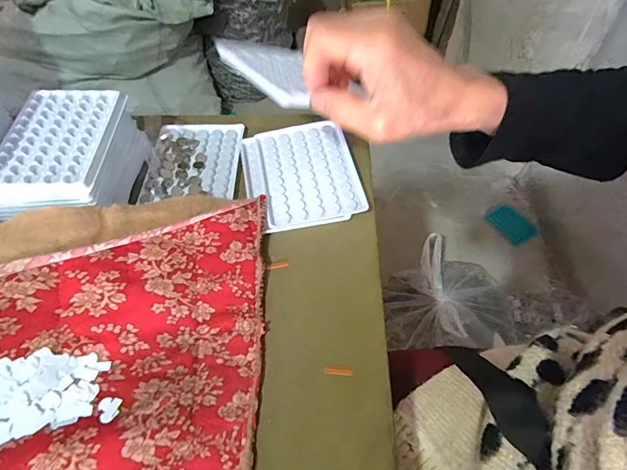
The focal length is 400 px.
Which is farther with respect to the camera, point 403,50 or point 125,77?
point 125,77

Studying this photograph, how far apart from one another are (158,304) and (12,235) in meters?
0.125

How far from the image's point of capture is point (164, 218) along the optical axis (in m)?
0.350

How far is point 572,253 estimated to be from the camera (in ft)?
3.936

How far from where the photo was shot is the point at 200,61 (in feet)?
4.951

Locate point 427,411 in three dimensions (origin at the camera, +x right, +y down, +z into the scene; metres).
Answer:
(0.105, 0.163, 0.373)

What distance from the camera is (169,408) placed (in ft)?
0.937

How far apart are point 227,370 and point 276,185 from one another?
185 mm

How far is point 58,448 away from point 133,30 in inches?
50.94

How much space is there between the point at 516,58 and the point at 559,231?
1.704 ft

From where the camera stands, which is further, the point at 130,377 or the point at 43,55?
the point at 43,55

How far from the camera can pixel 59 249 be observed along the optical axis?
32.2 centimetres

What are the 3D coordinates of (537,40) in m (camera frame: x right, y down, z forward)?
(0.547, -0.475, 0.987)

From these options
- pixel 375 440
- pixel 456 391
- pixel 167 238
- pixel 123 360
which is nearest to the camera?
pixel 375 440

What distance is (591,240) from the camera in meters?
1.174

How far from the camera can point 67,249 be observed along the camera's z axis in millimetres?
324

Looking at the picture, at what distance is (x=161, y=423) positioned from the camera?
0.279 meters

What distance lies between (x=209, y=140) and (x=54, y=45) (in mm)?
1128

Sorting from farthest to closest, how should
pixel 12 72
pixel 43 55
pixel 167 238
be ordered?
1. pixel 12 72
2. pixel 43 55
3. pixel 167 238

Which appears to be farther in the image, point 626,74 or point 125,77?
point 125,77

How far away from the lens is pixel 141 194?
1.321ft

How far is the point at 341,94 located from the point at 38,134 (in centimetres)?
28.2

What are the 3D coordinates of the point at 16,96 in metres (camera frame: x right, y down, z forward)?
(-1.009, -0.470, 1.372)
